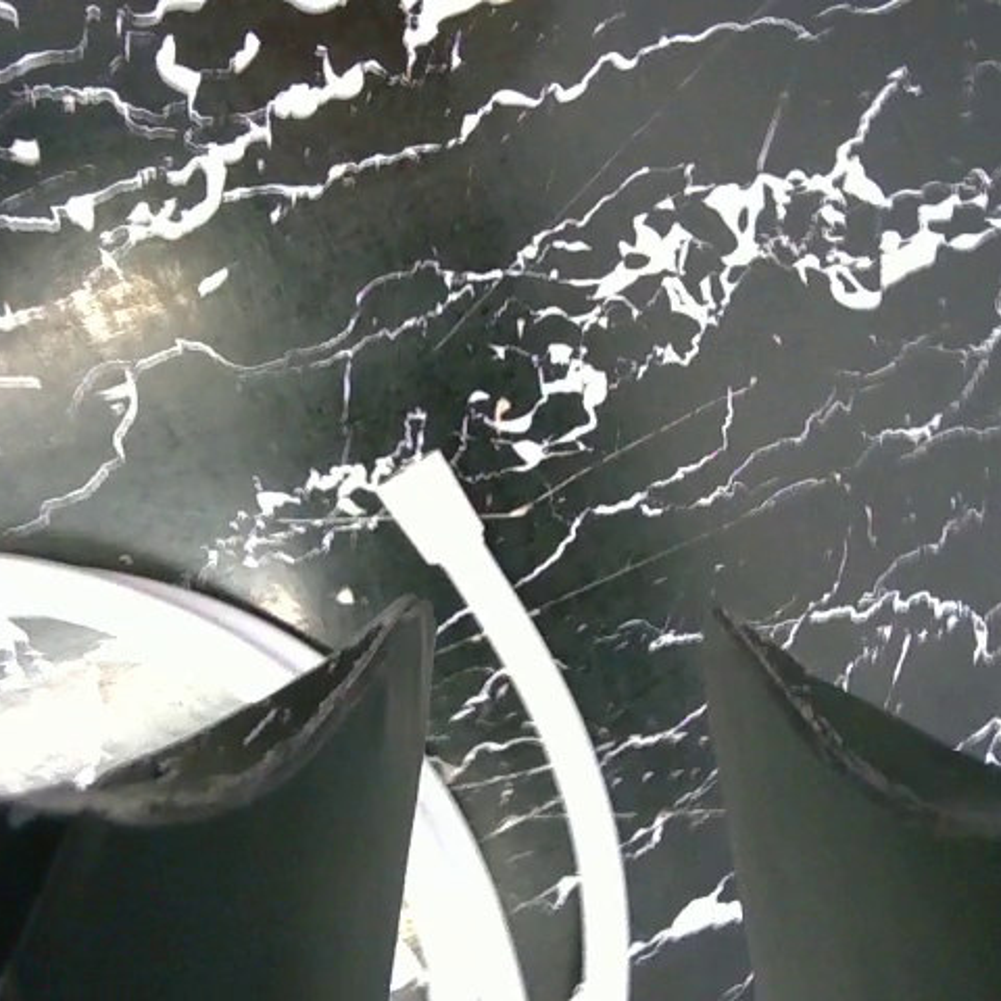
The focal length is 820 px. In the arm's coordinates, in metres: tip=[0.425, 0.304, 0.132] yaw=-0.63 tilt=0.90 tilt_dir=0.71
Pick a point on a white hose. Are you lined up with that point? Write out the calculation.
White hose: at (426, 499)
Where the gripper would land, going straight down: (471, 569)
Offset right in the picture ≈ -0.014 m
Offset up in the picture ≈ 0.023 m
Picture right, in the arm's axes = (cos(yaw), sin(yaw)) = (cos(-0.63), sin(-0.63)) = (0.808, -0.589)
Picture up, in the arm's axes = (-sin(yaw), cos(yaw)) = (0.589, 0.808)
Move = offset right · picture right + offset up · picture up = -0.014 · (0.808, -0.589) + 0.023 · (0.589, 0.808) = (0.002, 0.027) m
New position = tip + move = (0.425, 0.304) + (0.002, 0.027) = (0.427, 0.331) m
Distance to move = √(0.002² + 0.027²) = 0.027 m
Lined up (within 0.02 m)? 0.027 ≥ 0.02, so no
